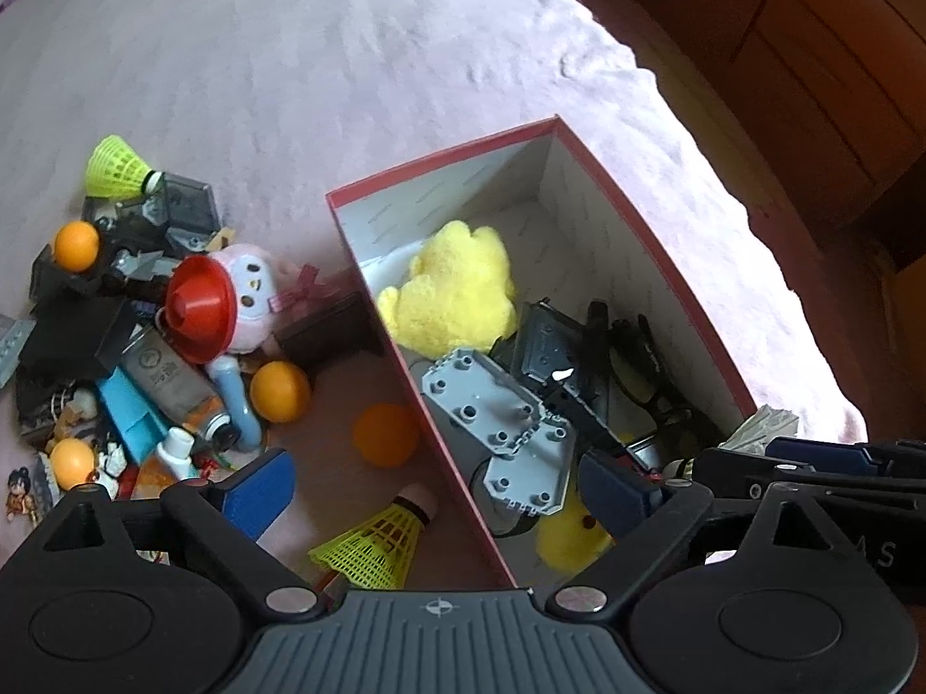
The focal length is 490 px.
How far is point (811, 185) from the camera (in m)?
0.89
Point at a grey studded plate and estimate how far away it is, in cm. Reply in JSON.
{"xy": [494, 414], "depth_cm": 27.0}
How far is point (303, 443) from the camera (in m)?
0.31
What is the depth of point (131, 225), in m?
0.33
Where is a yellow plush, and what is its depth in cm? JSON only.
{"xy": [454, 289], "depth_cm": 30.4}
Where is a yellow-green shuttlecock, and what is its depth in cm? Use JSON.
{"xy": [375, 539], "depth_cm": 25.7}
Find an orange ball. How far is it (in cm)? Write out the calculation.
Location: (385, 435)
Edge pixels: (387, 403), (387, 468)
Size in the image = 468 - 403 = 65 px
Actual size ~ 4.0 cm
Distance from the camera = focal length * actual size / size in the image = 490 * 4.0 / 65 = 30.2 cm
